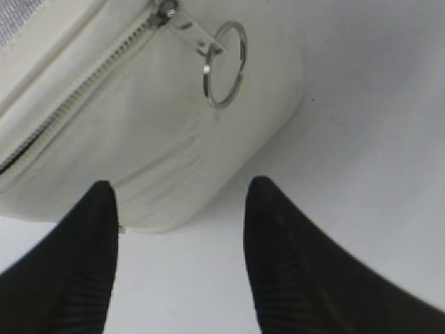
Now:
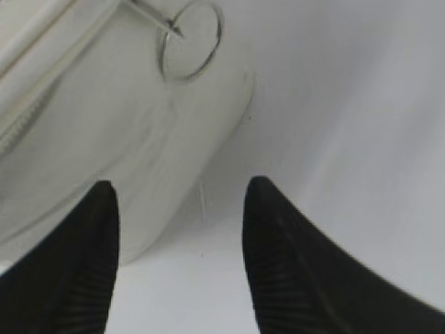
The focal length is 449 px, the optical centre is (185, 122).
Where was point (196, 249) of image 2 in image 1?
hidden
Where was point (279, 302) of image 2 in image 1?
on the gripper
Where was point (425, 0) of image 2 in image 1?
out of view
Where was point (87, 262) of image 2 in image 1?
on the gripper
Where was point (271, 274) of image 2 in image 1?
on the gripper
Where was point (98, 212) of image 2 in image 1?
on the gripper
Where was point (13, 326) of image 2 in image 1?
on the gripper
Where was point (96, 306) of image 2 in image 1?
on the gripper
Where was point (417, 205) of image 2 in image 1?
out of view
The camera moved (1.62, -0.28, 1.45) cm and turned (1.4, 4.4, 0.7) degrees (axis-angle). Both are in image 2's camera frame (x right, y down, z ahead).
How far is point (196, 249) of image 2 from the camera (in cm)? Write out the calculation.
Match in image 1: hidden, so can't triangulate
Depth: about 18.5 cm
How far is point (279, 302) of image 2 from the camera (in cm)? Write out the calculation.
Match in image 1: it moves with the camera, so can't triangulate
Depth: about 8.7 cm
